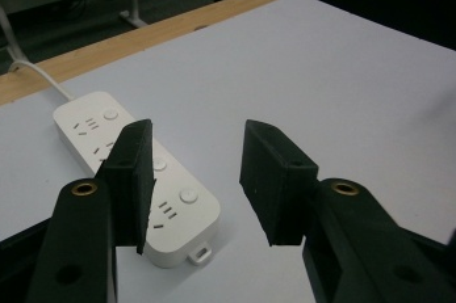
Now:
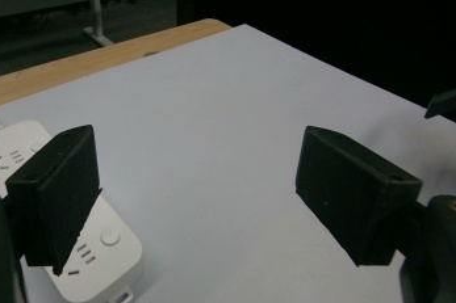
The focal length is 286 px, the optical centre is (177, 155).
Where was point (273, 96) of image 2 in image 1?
[333, 64]
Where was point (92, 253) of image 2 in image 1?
[173, 210]
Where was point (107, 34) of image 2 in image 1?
[142, 17]
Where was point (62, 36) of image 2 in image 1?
[99, 21]
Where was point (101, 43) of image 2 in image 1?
[137, 26]
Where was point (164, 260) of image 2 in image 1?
[237, 220]
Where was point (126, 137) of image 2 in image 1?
[187, 107]
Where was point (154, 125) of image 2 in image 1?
[213, 95]
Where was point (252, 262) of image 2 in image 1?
hidden
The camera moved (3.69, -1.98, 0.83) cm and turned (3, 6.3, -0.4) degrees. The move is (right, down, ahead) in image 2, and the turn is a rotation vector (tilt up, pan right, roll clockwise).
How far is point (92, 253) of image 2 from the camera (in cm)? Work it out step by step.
In image 1: (173, 210)
Lens distortion: small
Without the rotation = (173, 210) rotated by (-3, -6.3, 0.4) degrees = (141, 226)
Parallax in x = 141 − 92 = 49 px
Pixels from centre = 141 − 177 = -36 px
Depth = (focal length × move right − pixels from centre × move ahead) / parallax = (286 × 3.69 − (-36) × 0.83) / 49 = (1055.34 − (-29.88)) / 49 = 1085.22 / 49 = 22.1 cm
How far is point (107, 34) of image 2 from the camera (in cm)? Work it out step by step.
In image 1: (142, 17)
Lens distortion: small
Without the rotation = (142, 17) rotated by (-3, -6.3, 0.4) degrees = (112, 32)
Parallax in x = 112 − 107 = 5 px, too small to triangulate
Estimated depth ≈ 190.6 cm
